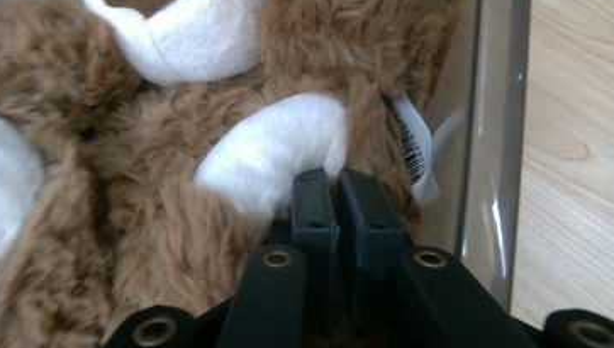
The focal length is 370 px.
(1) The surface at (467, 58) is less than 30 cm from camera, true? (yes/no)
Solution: Yes
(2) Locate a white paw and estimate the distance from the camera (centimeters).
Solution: (275, 148), 10 cm
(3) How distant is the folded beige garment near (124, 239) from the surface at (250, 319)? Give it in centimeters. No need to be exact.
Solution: No folded beige garment in this image
